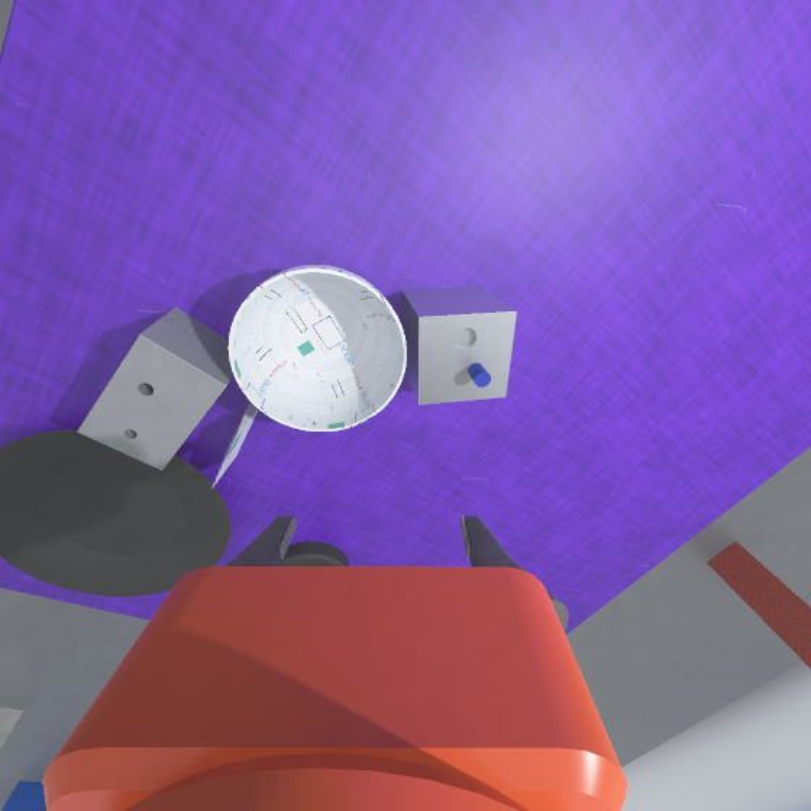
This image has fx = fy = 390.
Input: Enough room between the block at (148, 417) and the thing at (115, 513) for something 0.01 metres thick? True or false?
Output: True.
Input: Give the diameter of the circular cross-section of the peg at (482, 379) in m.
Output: 0.01 metres.
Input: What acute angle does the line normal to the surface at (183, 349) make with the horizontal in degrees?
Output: 1 degree.
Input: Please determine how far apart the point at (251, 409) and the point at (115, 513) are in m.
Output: 0.17 metres.
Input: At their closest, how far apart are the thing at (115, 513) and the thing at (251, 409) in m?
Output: 0.02 metres.
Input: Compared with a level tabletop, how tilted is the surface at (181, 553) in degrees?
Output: 20 degrees.
